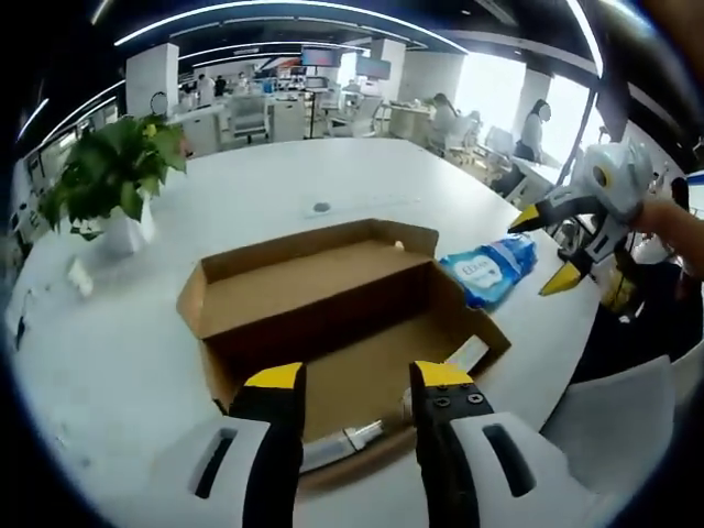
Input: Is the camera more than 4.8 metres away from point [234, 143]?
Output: no
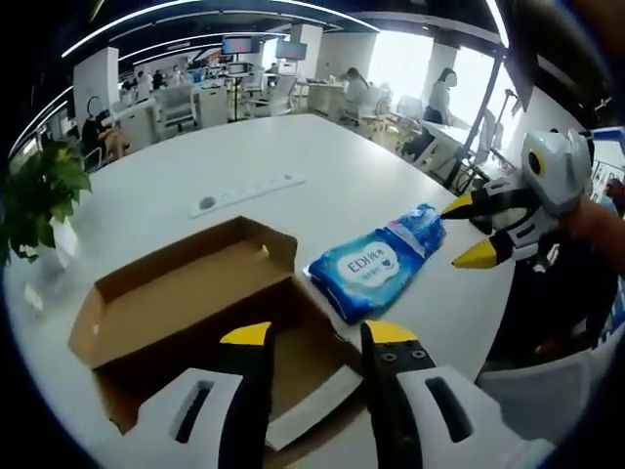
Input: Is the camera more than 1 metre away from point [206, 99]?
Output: yes
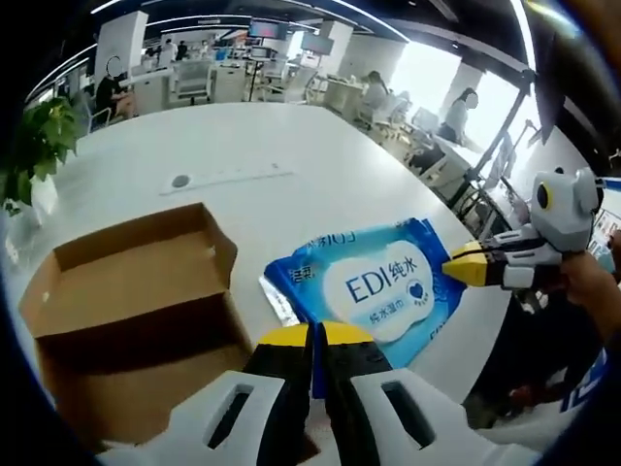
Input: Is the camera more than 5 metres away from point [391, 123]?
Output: no
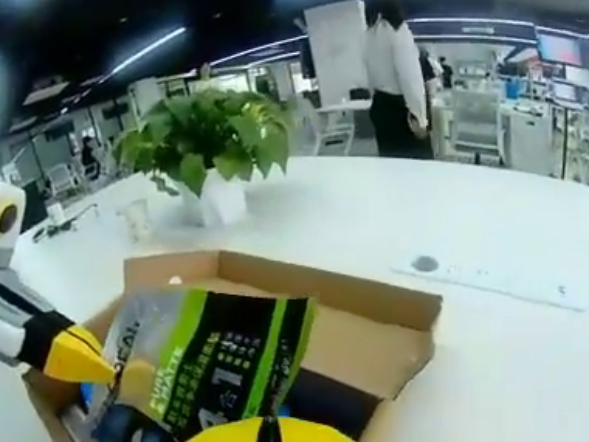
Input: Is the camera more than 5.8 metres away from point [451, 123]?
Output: no
